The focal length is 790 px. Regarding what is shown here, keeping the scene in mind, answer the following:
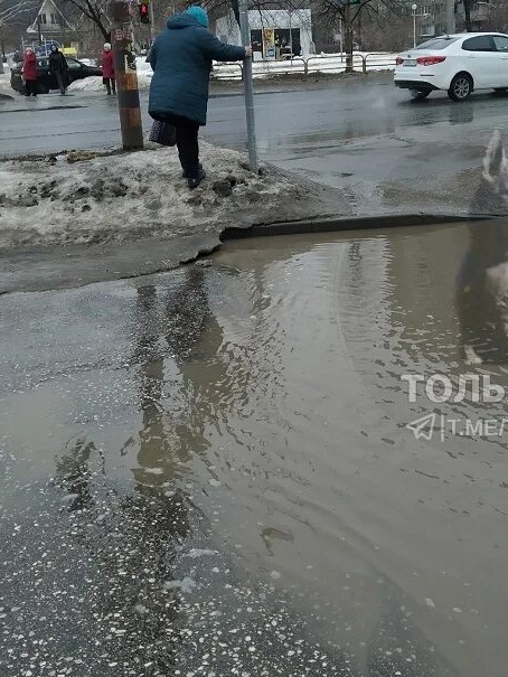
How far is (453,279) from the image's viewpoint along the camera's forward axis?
5.64m

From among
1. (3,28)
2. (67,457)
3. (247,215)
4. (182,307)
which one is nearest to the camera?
(67,457)

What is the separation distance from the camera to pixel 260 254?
660 cm

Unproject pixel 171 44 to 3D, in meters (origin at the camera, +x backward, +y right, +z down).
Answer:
(-7.16, -0.76, -2.70)

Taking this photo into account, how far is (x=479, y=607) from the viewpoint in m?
2.48

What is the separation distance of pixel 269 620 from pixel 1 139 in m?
14.4

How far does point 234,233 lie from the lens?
23.1 feet

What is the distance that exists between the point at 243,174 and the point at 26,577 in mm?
5666

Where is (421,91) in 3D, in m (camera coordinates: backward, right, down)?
(-18.21, 3.96, -5.85)

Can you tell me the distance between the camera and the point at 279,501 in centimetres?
308

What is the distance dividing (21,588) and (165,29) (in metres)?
6.08

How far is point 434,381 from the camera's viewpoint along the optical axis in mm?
3995

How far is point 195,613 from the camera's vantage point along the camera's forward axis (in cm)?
252

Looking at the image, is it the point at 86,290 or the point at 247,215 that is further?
the point at 247,215

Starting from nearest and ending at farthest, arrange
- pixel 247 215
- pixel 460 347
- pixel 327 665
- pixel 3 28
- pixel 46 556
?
pixel 327 665 → pixel 46 556 → pixel 460 347 → pixel 247 215 → pixel 3 28

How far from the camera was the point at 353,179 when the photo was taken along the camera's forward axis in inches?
344

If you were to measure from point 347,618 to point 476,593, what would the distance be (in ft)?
1.40

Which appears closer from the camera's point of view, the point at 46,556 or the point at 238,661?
the point at 238,661

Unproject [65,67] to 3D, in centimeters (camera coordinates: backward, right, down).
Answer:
(-3111, -745, -1072)

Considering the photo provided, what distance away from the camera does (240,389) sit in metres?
4.06

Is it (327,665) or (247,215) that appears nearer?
(327,665)

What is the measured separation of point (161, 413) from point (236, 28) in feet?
128

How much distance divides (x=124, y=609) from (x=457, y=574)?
1069mm
